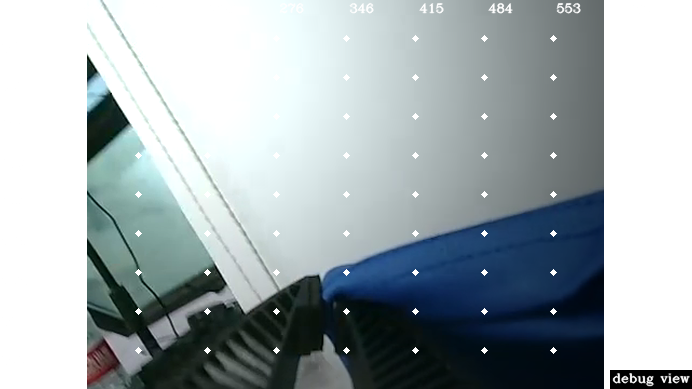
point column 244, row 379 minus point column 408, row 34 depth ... -366 mm
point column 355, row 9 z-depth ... 471 mm
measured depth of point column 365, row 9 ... 468 mm
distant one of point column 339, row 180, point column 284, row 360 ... Point column 339, row 180
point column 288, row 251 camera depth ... 567 mm
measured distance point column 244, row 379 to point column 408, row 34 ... 416 mm
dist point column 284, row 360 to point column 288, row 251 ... 469 mm
